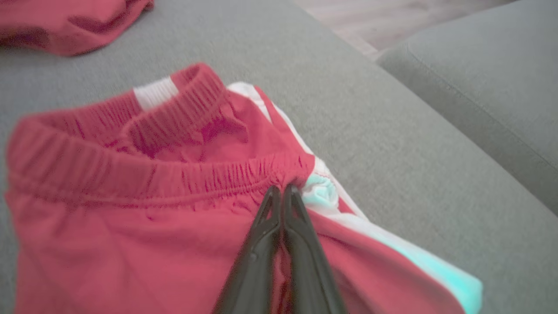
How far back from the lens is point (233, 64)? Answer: approximately 8.0 inches
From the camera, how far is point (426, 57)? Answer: approximately 13.9 inches
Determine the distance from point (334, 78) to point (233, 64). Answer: approximately 4.0 inches
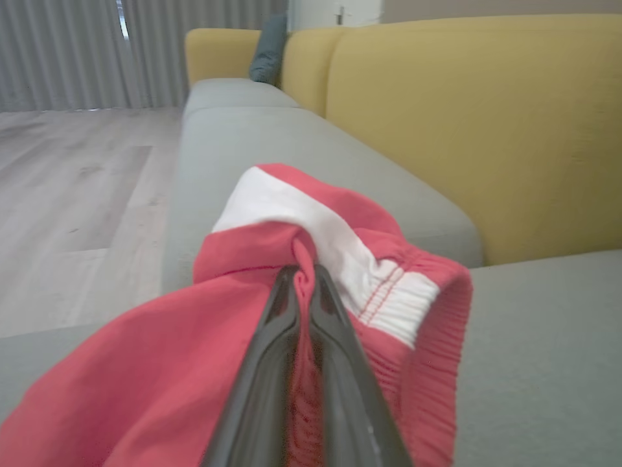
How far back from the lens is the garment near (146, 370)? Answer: approximately 3.9 inches
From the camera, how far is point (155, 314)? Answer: approximately 4.0 inches
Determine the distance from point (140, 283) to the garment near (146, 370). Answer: approximately 35.1 inches
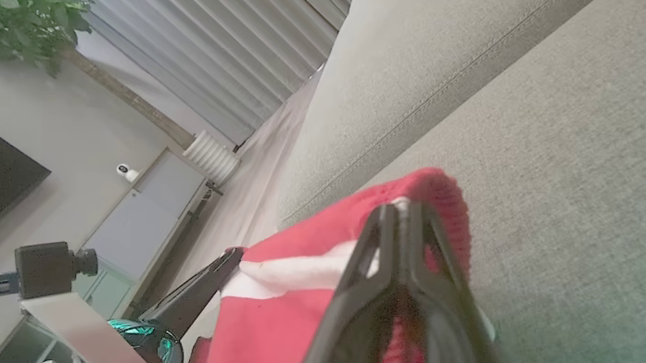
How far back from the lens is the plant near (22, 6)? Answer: approximately 121.6 inches
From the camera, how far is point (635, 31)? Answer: approximately 7.7 inches
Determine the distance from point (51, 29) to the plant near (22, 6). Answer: approximately 7.8 inches
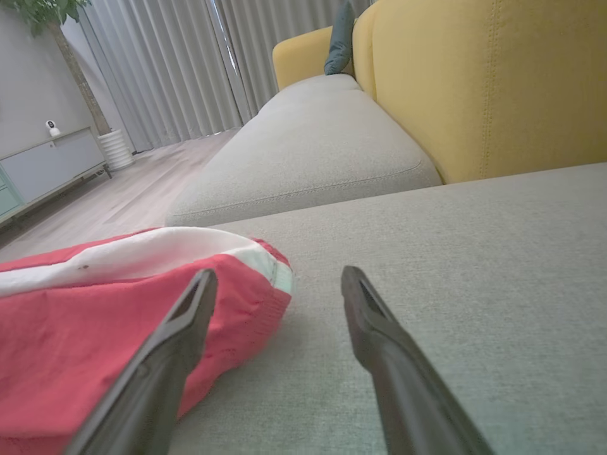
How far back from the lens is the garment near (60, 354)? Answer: approximately 6.5 inches
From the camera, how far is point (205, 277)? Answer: approximately 3.8 inches
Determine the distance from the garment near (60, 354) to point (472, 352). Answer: approximately 9.2 inches
